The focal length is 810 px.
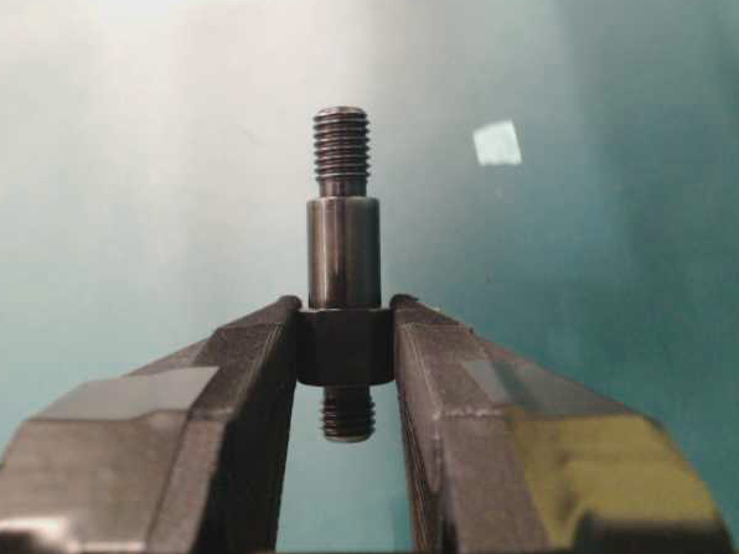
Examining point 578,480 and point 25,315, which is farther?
point 25,315

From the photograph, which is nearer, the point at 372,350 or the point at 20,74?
the point at 372,350

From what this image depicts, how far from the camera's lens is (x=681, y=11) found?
0.716 ft

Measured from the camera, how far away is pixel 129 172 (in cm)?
23.1

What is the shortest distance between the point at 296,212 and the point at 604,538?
16.4 cm

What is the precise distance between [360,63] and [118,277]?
0.297ft

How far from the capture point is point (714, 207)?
7.72 inches

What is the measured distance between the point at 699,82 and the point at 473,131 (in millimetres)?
59

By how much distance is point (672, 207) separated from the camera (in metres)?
0.198

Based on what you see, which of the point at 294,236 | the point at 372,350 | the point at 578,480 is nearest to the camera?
the point at 578,480

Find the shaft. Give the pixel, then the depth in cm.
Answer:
[342, 244], 15.6 cm

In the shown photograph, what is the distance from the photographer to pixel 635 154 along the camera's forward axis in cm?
20.5

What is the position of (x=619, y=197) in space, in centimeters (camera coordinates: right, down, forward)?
(6.2, -2.0, 20.2)

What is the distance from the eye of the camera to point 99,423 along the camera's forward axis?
0.076 meters

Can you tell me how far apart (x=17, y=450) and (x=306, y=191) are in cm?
15.3

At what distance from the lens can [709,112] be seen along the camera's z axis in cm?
20.6

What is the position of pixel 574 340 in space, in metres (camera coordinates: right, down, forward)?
(0.049, 0.015, 0.192)

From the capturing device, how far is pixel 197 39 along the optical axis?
9.67 inches
